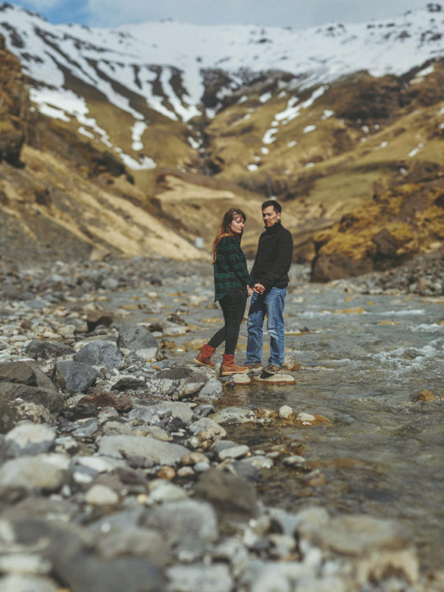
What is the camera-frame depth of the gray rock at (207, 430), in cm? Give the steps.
Opposite edges: (188, 429), (224, 429)
True size across the line of sight ≈ 37.1 cm
Size in the image = 224 - 188 = 36 px
Focal length ≈ 460 px
Depth = focal length * true size / size in the image = 460 * 37.1 / 36 = 474.1 cm
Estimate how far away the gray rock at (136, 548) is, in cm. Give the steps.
Opposite edges: (96, 542), (168, 553)
True size across the line of sight ≈ 38.0 cm
Size in the image = sqrt((168 - 96)^2 + (553 - 542)^2) = 73 px
Depth = focal length * true size / size in the image = 460 * 38.0 / 73 = 239.5 cm
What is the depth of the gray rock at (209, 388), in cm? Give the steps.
Opposite edges: (198, 394), (222, 394)
True size across the line of sight ≈ 32.5 cm
Size in the image = 222 - 198 = 24 px
Depth = focal length * true size / size in the image = 460 * 32.5 / 24 = 622.9 cm
